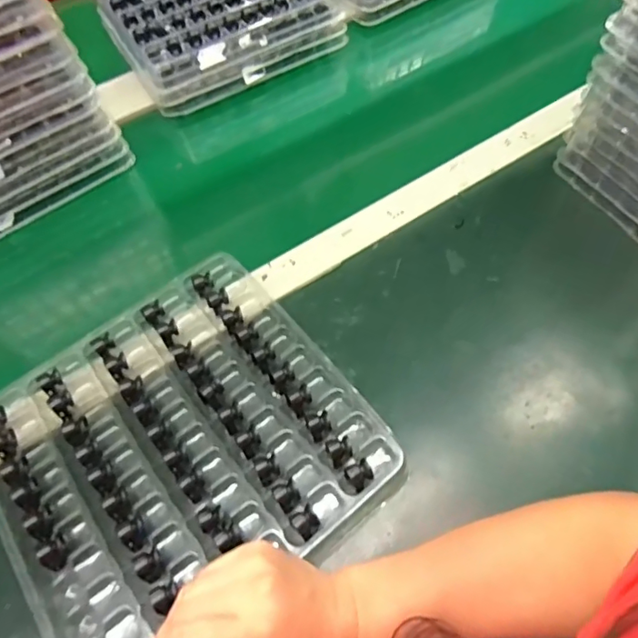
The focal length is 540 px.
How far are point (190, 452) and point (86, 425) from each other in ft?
0.28

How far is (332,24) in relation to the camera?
0.66 meters

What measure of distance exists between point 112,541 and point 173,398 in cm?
10.4

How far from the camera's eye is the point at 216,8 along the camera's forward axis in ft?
2.12

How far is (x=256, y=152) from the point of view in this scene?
2.479 ft

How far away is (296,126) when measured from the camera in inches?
29.86

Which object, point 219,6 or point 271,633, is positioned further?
point 219,6

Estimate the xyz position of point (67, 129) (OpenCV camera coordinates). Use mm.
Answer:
(-260, -198, 552)

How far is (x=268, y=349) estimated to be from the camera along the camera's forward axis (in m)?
0.45

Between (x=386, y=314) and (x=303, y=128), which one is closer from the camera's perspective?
(x=386, y=314)

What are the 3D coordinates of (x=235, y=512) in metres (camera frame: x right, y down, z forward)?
(-0.057, 0.132, 0.388)

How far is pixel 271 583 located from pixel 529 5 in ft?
3.17

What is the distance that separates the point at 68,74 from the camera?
51.3cm

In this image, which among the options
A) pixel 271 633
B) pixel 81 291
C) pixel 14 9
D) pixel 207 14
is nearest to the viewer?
pixel 271 633

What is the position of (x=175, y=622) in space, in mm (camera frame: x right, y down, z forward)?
(-76, 162, 308)

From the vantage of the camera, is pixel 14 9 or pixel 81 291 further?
pixel 81 291

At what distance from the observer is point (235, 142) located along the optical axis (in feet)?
2.35

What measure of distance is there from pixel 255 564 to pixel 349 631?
2.70 inches

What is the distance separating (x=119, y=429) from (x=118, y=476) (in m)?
0.04

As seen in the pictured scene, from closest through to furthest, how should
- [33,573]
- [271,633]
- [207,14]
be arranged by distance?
[271,633] → [33,573] → [207,14]

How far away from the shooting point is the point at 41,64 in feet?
1.62

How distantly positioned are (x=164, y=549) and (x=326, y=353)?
0.611ft

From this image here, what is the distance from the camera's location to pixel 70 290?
2.320ft
